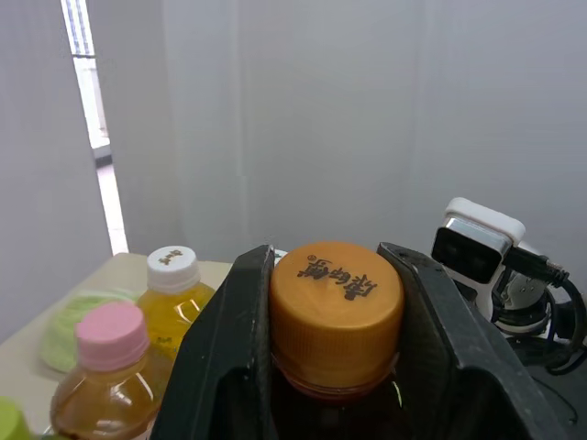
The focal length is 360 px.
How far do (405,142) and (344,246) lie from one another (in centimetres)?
78.0

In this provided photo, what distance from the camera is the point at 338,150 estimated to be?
2.767ft

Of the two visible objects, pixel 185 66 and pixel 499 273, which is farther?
pixel 185 66

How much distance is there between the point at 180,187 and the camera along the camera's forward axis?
918mm

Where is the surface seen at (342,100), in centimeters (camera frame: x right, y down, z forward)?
(10.8, -26.9, 81.2)

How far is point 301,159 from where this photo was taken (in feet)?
2.82

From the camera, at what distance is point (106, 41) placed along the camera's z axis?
792mm

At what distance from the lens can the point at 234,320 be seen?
0.07m

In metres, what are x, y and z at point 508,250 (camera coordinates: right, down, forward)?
(0.117, 0.017, 0.196)

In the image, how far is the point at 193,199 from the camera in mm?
931

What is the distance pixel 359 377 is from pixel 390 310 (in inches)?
0.60

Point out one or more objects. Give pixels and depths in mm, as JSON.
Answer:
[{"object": "cap", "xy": [336, 298], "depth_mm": 73}]

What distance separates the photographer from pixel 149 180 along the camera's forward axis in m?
0.91

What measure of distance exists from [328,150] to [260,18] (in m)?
0.33

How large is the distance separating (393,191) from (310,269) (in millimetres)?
804

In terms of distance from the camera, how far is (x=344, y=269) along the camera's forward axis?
8.1cm

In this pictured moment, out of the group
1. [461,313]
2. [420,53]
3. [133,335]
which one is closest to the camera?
[461,313]

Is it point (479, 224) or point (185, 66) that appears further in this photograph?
point (185, 66)
